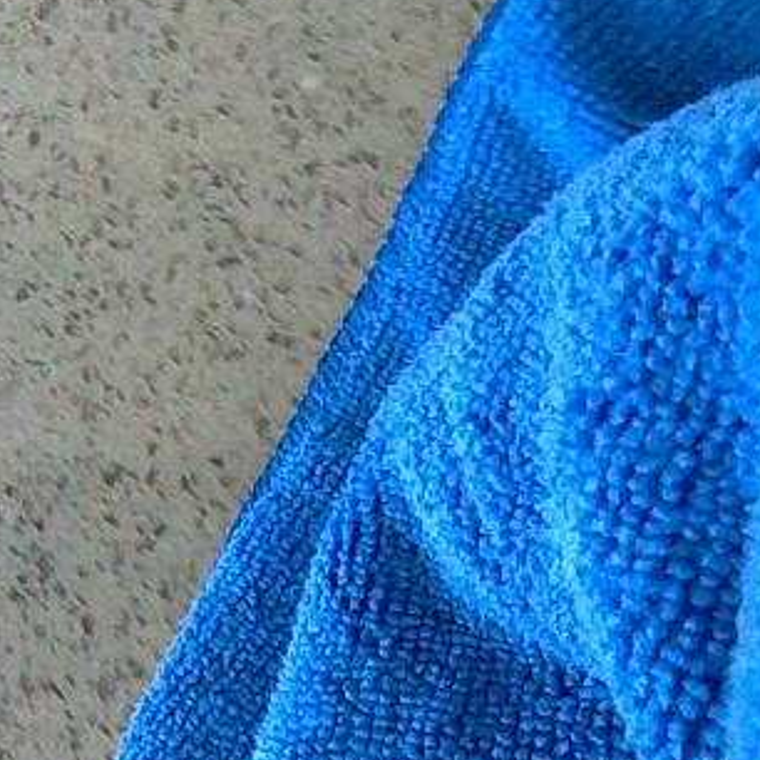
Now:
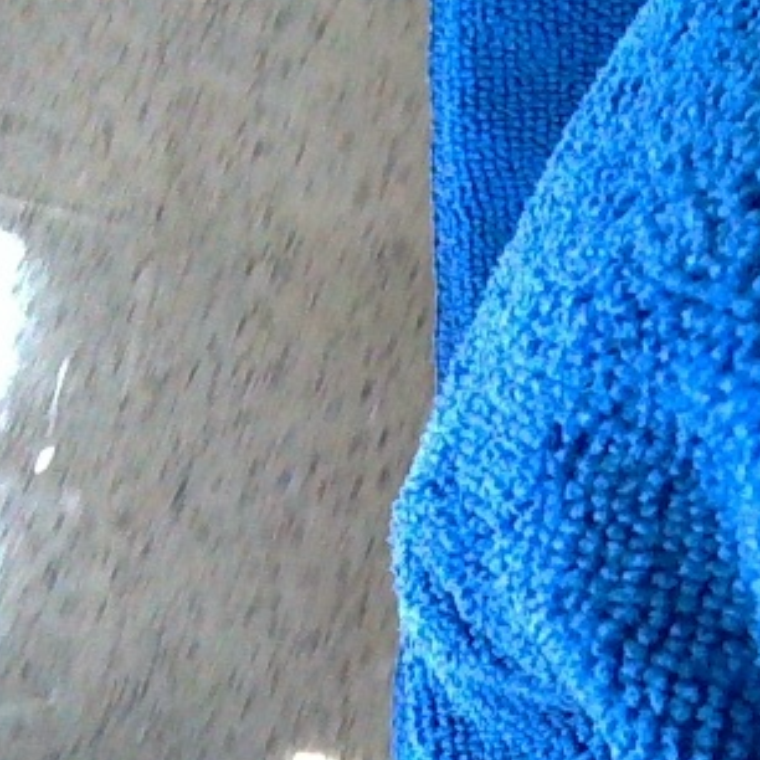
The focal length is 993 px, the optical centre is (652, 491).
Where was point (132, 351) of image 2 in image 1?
out of view
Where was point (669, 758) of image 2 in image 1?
moved
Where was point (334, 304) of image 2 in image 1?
out of view
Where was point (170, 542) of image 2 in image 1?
out of view
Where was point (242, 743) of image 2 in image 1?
out of view
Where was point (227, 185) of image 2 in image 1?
out of view
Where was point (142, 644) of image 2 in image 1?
out of view
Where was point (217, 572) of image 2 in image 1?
out of view
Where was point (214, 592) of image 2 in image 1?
out of view
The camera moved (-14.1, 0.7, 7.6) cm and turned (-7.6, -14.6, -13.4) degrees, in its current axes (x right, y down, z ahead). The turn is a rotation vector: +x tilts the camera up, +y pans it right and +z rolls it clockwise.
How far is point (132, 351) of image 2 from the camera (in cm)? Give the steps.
In image 1: out of view, so can't triangulate
Depth by eye ≈ 20.8 cm
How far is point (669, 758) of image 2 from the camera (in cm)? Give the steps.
In image 1: it moved, so can't triangulate
Depth by eye ≈ 6.7 cm
